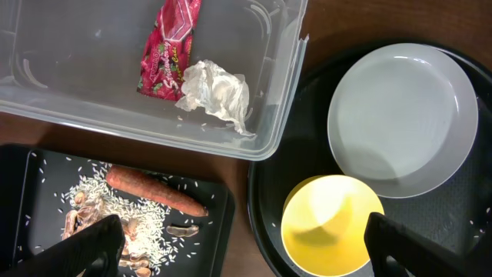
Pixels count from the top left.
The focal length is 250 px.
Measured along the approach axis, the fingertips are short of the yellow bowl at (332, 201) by 0.182 m.
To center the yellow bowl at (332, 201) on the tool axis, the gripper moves 0.111 m to the right and 0.141 m down.
